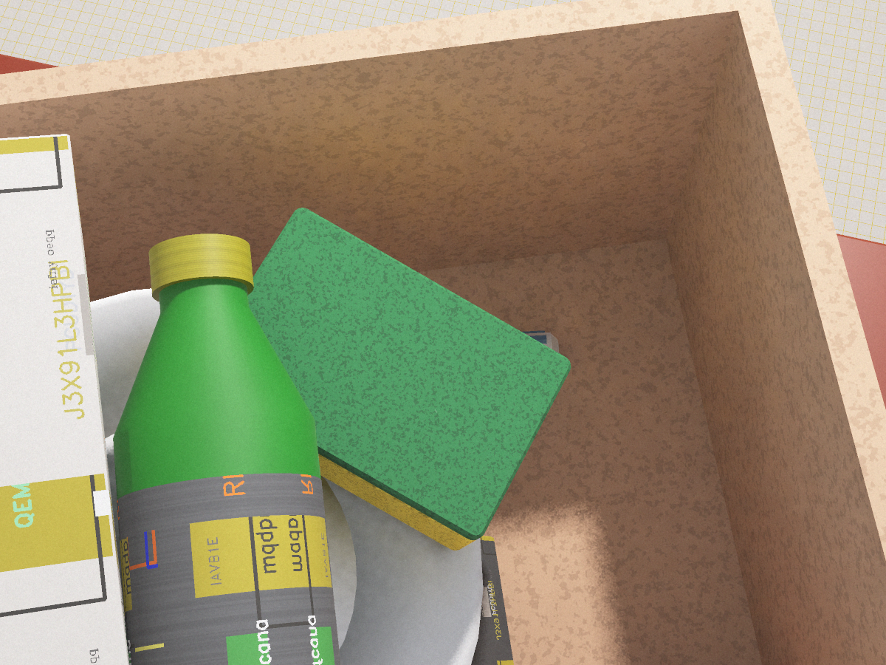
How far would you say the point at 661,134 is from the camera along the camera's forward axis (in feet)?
1.644

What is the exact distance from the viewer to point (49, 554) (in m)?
0.313

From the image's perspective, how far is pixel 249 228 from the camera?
1.719ft

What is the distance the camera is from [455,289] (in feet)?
1.903

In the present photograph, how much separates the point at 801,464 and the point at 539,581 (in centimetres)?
13.9

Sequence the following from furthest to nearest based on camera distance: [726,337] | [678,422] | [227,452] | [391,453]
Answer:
[678,422]
[726,337]
[391,453]
[227,452]

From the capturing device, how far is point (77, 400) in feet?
1.059

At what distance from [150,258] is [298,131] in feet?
0.294

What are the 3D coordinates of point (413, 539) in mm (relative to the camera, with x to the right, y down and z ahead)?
(-10, 71, 461)

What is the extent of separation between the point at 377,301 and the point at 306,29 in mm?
1260

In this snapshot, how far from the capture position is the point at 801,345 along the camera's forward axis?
41.4 centimetres

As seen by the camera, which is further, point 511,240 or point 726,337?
point 511,240

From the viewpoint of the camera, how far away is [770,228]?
1.411 ft

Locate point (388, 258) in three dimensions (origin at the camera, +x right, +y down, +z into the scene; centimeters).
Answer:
(-1.8, -2.4, 43.3)

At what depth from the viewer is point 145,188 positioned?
19.07 inches

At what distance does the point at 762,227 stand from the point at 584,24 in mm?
88

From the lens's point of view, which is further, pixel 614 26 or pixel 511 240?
pixel 511 240
